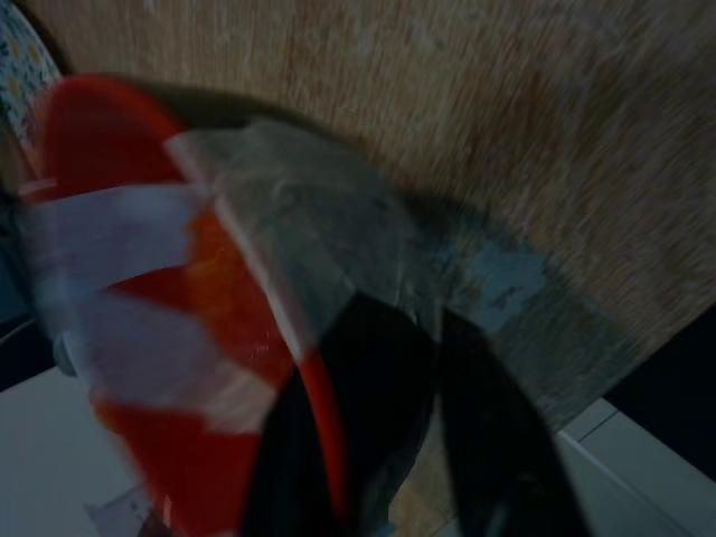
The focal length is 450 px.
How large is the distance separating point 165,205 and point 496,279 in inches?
4.35

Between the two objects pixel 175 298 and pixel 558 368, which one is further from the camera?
pixel 175 298

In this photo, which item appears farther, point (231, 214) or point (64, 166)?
point (64, 166)

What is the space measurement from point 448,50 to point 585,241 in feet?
0.18

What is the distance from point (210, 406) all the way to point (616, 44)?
174mm

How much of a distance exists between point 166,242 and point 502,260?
0.12 m

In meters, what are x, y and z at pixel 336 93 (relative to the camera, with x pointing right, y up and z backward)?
(-0.007, 0.054, -0.137)

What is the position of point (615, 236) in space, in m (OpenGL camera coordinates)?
(0.058, 0.007, -0.100)

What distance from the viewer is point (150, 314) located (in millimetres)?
174

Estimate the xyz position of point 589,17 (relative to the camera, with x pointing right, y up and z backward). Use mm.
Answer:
(45, 49, -86)

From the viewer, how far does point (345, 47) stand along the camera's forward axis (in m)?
0.13

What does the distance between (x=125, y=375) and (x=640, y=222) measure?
0.578ft

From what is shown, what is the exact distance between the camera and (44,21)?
0.848 ft

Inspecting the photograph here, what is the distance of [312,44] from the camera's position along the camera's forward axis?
0.445ft

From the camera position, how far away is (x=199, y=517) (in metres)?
0.15

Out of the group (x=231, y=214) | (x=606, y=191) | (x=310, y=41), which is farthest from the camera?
(x=310, y=41)

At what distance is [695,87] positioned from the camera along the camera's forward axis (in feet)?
0.26

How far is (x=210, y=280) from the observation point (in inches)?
6.85

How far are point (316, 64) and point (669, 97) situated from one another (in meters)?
0.10

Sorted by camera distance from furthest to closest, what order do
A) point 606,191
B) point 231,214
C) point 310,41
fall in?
point 310,41
point 606,191
point 231,214

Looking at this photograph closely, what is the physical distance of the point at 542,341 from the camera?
12.5cm

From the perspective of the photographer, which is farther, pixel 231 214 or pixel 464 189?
pixel 464 189

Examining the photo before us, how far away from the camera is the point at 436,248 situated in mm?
136
